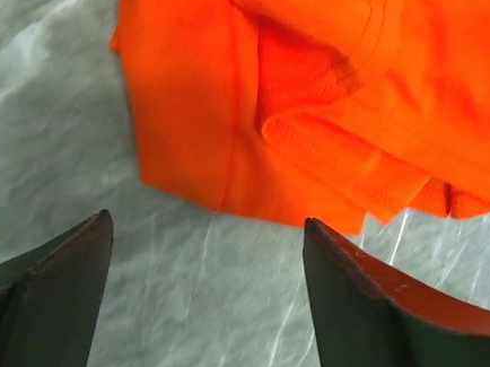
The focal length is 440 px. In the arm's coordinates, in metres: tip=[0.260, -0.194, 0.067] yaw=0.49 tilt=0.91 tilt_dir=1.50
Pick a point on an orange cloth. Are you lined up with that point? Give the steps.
Orange cloth: pixel (337, 60)
Where the gripper would land if lowered vertically: (139, 196)
Gap right in the picture ≈ 0.059 m
Gap up in the picture ≈ 0.058 m
Picture right, in the arm's axes = (cos(yaw), sin(yaw)) = (cos(0.49), sin(0.49)) = (0.882, 0.471)
Picture up, in the arm's axes = (-sin(yaw), cos(yaw)) = (-0.471, 0.882)
Move = gap right · picture right + gap up · picture up = 0.059 · (0.882, 0.471) + 0.058 · (-0.471, 0.882) = (0.025, 0.079) m
Goal = tip + move = (0.260, -0.194) + (0.025, 0.079) = (0.285, -0.115) m
Distance to move = √(0.025² + 0.079²) = 0.083 m
Lined up (within 0.02 m)? 0.083 ≥ 0.02, so no
